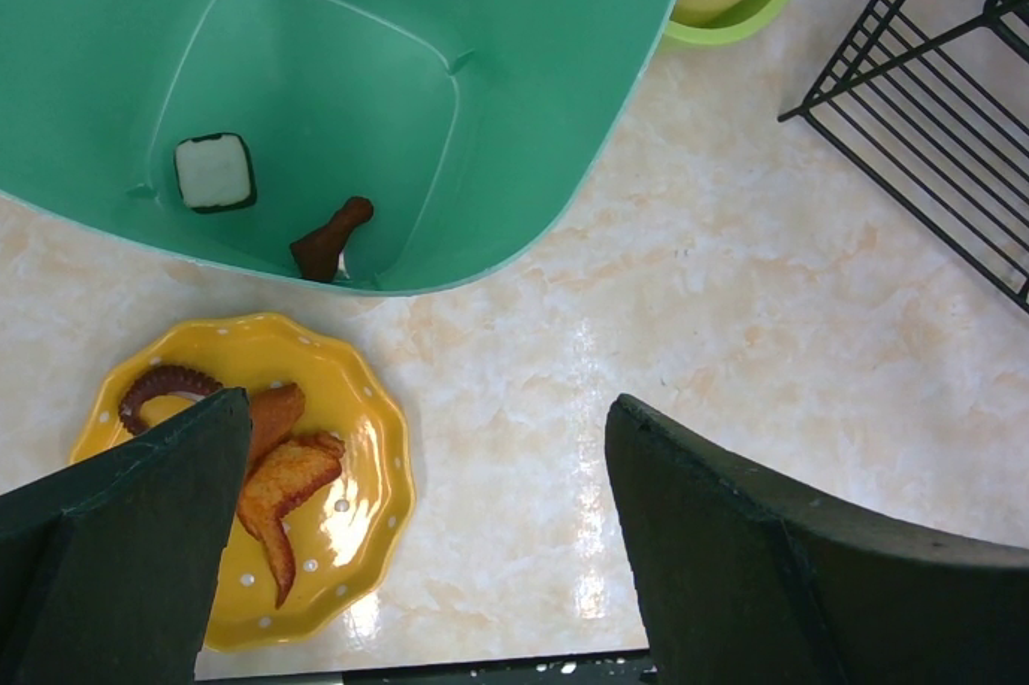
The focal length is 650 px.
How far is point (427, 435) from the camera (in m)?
0.41
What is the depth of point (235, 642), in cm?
37.9
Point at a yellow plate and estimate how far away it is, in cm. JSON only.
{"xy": [254, 349], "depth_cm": 38.4}
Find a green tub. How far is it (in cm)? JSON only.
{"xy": [417, 88], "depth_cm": 40.8}
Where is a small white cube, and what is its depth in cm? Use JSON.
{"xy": [211, 158], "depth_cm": 36.9}
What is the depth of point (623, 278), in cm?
42.7
